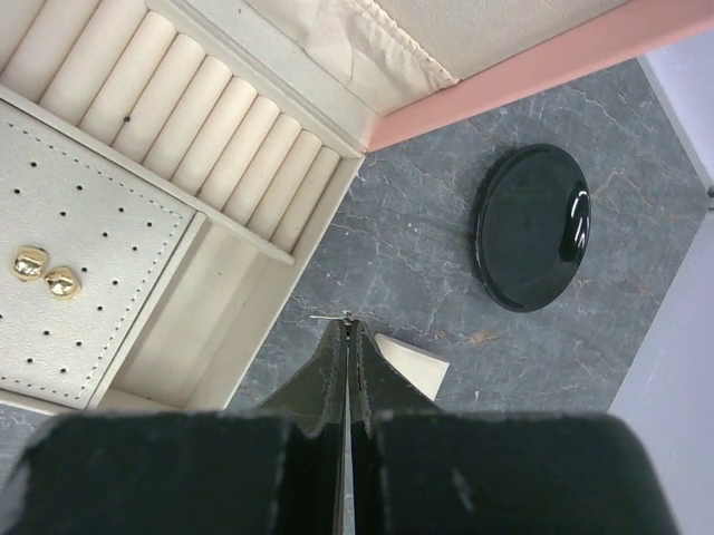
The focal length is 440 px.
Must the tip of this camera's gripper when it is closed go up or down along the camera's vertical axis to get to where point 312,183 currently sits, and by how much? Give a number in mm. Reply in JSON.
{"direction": "up", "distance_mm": 65}

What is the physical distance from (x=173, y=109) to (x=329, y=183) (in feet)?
0.261

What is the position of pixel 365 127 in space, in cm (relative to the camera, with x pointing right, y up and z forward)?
(0.5, 7.0, 21.6)

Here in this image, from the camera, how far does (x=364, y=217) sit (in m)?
0.323

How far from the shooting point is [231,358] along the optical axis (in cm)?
22.6

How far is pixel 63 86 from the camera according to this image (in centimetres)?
16.7

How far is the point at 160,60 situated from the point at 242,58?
0.113 feet

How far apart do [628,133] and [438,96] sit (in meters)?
0.391

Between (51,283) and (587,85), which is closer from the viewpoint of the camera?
(51,283)

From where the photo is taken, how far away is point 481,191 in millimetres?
373

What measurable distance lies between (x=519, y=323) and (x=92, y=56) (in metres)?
0.395

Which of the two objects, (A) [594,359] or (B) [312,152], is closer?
(B) [312,152]

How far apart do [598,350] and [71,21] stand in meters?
0.553

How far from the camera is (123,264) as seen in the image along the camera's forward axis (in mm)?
181

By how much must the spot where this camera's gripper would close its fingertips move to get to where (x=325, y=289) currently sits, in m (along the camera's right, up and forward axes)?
(-0.020, 0.006, 0.169)

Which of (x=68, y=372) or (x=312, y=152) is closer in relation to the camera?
(x=68, y=372)

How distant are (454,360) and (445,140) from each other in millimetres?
191

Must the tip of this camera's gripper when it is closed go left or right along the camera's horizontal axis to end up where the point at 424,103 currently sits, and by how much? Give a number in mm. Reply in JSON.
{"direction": "right", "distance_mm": 31}

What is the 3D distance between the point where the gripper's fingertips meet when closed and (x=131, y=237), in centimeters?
10.3

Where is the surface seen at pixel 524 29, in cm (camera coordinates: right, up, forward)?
(5.3, 7.4, 13.4)

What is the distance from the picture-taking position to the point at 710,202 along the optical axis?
1.886 feet

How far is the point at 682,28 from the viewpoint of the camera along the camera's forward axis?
0.338ft

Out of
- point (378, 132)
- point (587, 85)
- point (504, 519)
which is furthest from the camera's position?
point (587, 85)

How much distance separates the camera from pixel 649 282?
534 mm

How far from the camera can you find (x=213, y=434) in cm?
3.3

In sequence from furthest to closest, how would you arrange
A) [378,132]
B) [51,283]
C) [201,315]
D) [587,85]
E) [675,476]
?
1. [675,476]
2. [587,85]
3. [201,315]
4. [378,132]
5. [51,283]

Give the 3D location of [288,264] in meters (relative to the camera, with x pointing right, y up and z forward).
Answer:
(-0.034, 0.002, 0.223)
